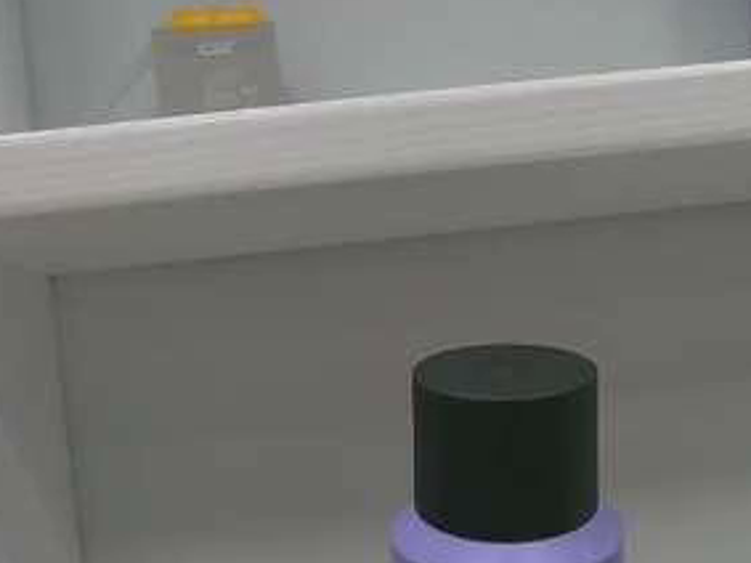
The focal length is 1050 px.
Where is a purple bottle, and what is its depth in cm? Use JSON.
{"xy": [505, 548], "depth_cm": 18.1}
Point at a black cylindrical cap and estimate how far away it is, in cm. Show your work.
Location: (505, 412)
Edge pixels: (415, 443), (595, 443)
Size in the image = 595 - 415 = 180 px
Real size ≈ 3.2 cm
Depth = focal length · real size / size in the image = 1050 · 3.2 / 180 = 18.7 cm
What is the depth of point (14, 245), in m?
0.246
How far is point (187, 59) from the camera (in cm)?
26.8
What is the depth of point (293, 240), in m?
0.289
